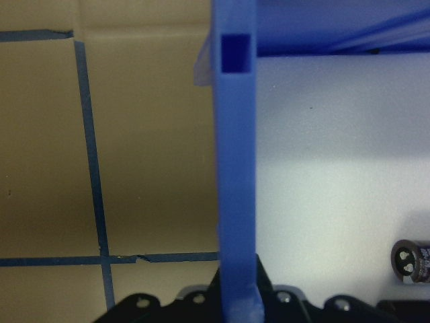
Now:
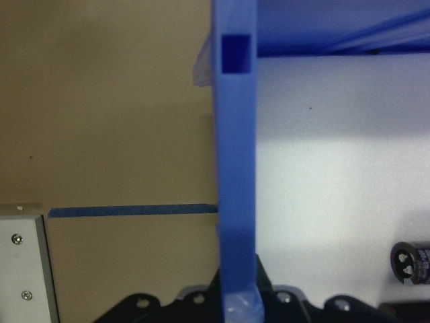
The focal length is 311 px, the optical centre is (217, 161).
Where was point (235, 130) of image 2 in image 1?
moved
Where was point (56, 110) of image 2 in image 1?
out of view
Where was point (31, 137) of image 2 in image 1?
out of view
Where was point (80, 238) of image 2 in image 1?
out of view
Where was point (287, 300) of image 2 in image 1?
on the gripper
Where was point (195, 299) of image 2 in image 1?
on the gripper
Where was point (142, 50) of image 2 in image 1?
out of view
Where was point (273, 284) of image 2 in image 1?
on the gripper
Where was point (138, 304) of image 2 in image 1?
on the gripper
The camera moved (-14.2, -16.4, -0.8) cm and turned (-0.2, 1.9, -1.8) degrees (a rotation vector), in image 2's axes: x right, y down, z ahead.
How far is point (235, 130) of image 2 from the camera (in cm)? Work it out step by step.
Match in image 1: it moved, so can't triangulate
Estimated depth ≈ 9.1 cm
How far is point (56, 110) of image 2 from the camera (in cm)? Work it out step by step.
Match in image 1: out of view, so can't triangulate
Estimated depth ≈ 29.1 cm
